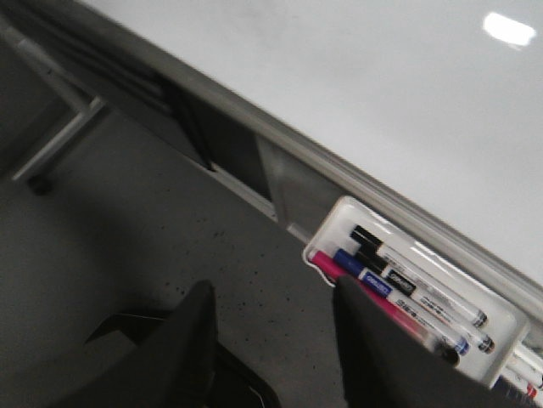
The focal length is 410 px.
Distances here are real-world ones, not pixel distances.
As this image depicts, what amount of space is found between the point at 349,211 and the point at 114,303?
2.920 ft

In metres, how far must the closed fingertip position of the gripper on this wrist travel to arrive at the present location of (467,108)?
0.178

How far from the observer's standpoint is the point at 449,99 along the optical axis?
238mm

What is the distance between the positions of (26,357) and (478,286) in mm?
1131

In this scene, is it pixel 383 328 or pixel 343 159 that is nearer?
pixel 383 328

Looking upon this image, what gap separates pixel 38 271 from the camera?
3.830 ft

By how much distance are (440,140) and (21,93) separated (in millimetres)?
1193

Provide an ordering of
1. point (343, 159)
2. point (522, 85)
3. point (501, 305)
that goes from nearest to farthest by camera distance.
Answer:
point (522, 85) < point (343, 159) < point (501, 305)

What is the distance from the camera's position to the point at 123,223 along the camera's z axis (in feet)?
3.927

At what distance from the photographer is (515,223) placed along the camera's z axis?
0.243 meters

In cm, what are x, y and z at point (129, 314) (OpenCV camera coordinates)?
(-34.1, 28.0, 98.0)

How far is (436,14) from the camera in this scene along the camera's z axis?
0.227 meters

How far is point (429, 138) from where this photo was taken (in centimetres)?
25.2

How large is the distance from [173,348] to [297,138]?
23.8 cm

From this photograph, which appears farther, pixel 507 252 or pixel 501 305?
pixel 501 305

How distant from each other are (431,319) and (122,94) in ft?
1.756

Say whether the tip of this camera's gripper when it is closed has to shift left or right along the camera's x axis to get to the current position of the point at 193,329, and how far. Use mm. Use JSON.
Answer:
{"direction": "left", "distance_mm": 18}

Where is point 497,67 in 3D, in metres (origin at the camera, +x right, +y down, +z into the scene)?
(0.117, -0.067, 0.220)

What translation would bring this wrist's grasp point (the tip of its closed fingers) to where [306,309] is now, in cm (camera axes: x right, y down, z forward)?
(8.1, 26.1, 94.8)

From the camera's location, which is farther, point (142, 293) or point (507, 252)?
point (142, 293)

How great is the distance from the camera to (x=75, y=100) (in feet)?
3.857

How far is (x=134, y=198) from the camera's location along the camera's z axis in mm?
1223

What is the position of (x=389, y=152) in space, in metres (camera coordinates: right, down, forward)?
(0.074, -0.028, 0.269)

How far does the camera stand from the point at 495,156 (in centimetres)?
23.6

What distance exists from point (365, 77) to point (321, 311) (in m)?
0.884

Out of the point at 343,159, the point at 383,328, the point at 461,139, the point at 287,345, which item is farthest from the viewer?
the point at 287,345

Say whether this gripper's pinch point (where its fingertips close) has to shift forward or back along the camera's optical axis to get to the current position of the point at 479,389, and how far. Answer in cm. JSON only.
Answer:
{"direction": "back", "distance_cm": 5.4}
